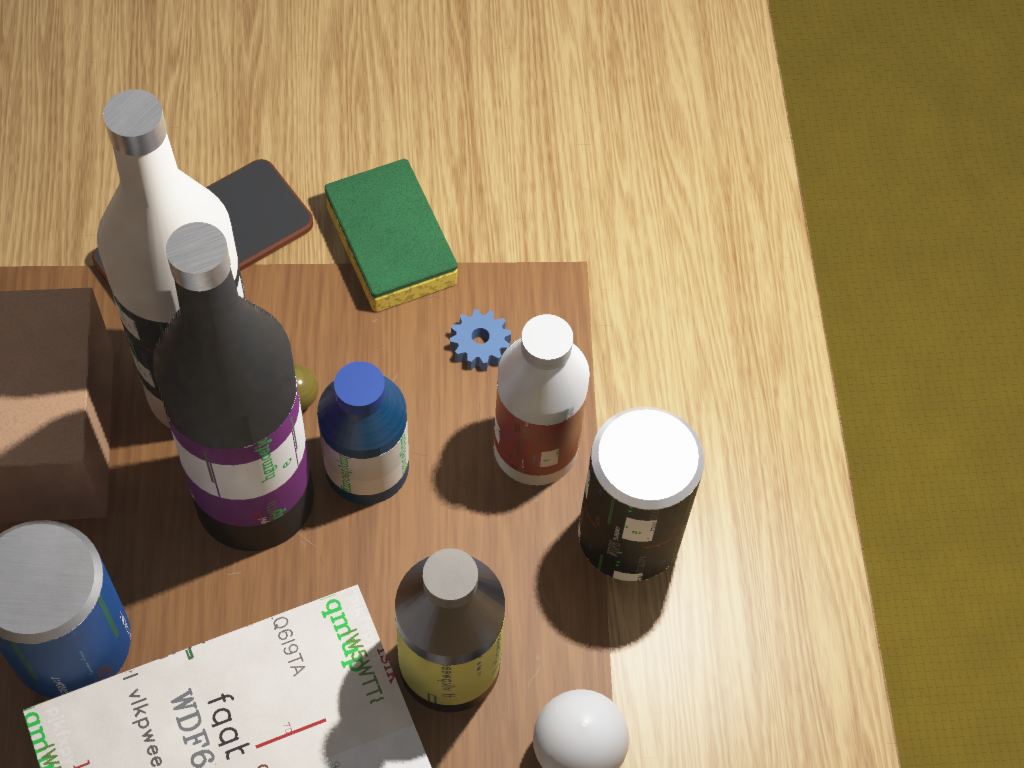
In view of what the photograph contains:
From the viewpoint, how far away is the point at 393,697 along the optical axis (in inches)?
41.11

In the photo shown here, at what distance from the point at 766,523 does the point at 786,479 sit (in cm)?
3.5

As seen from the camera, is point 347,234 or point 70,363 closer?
point 70,363

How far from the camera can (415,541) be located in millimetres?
1125

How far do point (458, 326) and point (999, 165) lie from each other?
48.21 inches

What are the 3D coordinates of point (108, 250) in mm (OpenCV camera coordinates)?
(-226, -75, 989)

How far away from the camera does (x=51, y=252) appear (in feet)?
3.995

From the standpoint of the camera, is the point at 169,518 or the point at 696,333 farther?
the point at 696,333

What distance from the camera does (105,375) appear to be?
1.144 m

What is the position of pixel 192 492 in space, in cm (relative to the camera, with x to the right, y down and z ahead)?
(-19.5, 6.6, 107.8)

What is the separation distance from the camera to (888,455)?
2.008 meters

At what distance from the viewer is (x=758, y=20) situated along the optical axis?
4.373 ft

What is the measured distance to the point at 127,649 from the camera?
107.6cm

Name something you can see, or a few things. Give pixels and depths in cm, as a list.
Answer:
- ball [581,732]: 101.3 cm

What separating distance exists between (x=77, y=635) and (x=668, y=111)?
578 mm

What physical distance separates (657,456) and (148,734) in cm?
33.8

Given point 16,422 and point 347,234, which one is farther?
point 347,234

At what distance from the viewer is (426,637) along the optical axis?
97.8cm
